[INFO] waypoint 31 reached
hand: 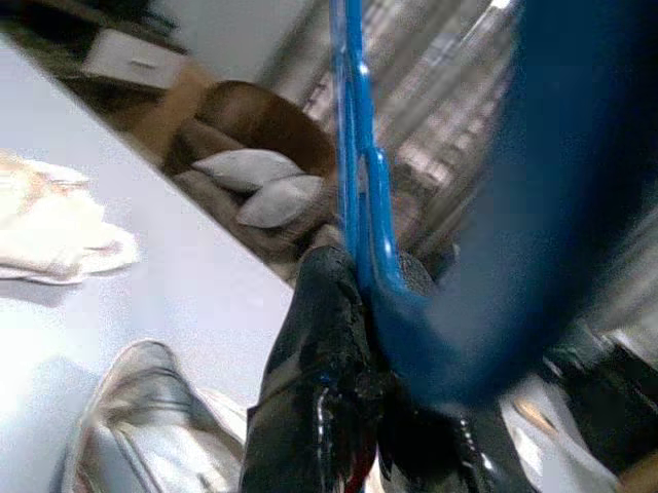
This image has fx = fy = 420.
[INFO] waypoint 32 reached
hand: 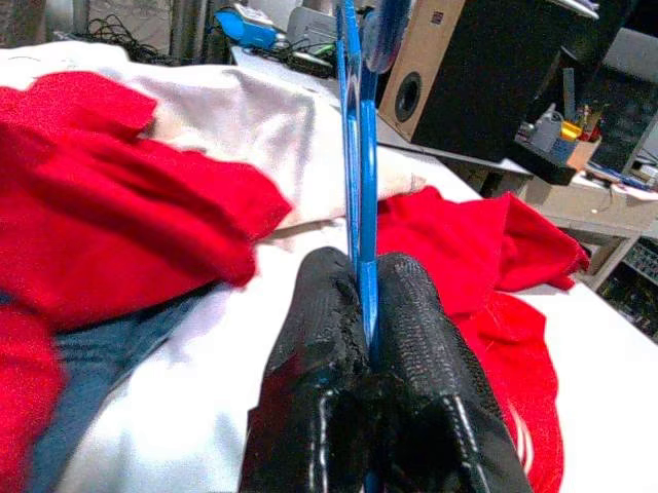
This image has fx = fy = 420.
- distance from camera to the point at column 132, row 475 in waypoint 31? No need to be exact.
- 26 cm.
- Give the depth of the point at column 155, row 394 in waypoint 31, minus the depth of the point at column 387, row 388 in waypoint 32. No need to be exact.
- 25 cm.
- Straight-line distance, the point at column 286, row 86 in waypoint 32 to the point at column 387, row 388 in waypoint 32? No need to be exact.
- 28 cm.
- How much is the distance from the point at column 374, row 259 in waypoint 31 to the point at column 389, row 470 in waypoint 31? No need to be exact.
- 4 cm.
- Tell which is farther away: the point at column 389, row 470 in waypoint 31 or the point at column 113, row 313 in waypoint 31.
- The point at column 113, row 313 in waypoint 31.
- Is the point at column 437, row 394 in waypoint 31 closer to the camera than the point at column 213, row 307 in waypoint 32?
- Yes.
